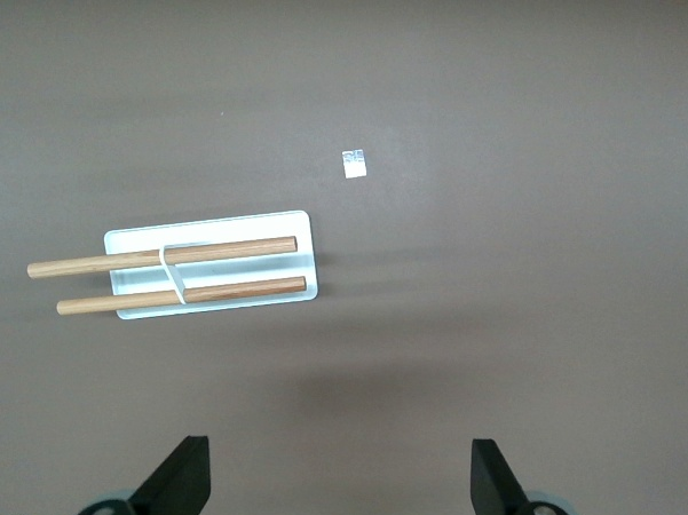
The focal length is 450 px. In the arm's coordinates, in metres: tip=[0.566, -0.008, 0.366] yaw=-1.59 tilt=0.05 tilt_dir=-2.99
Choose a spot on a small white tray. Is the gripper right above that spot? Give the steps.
Small white tray: at (252, 267)
Where the gripper would land: (358, 288)
Offset right in the image: about -0.127 m
Offset up in the image: about 0.029 m
Image right, in the arm's axes = (cos(yaw), sin(yaw)) = (cos(-1.59), sin(-1.59)) = (-0.019, -1.000)
Image up, in the arm's axes = (-sin(yaw), cos(yaw)) = (1.000, -0.019)
Move = offset right * image right + offset up * image up = -0.127 * (-0.019, -1.000) + 0.029 * (1.000, -0.019) = (0.031, 0.126) m
New position = tip + move = (0.566, -0.008) + (0.031, 0.126) = (0.597, 0.118) m
Distance to move = sqrt(0.031^2 + 0.126^2) = 0.130 m
Lined up (within 0.02 m)? 0.130 >= 0.02, so no
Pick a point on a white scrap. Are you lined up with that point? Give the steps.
White scrap: at (353, 166)
Where the gripper would land: (358, 288)
Offset right in the image: about -0.004 m
Offset up in the image: about 0.145 m
Image right, in the arm's axes = (cos(yaw), sin(yaw)) = (cos(-1.59), sin(-1.59)) = (-0.019, -1.000)
Image up, in the arm's axes = (-sin(yaw), cos(yaw)) = (1.000, -0.019)
Move = offset right * image right + offset up * image up = -0.004 * (-0.019, -1.000) + 0.145 * (1.000, -0.019) = (0.145, 0.001) m
New position = tip + move = (0.566, -0.008) + (0.145, 0.001) = (0.711, -0.007) m
Distance to move = sqrt(0.145^2 + 0.001^2) = 0.145 m
Lined up (within 0.02 m)? 0.145 >= 0.02, so no
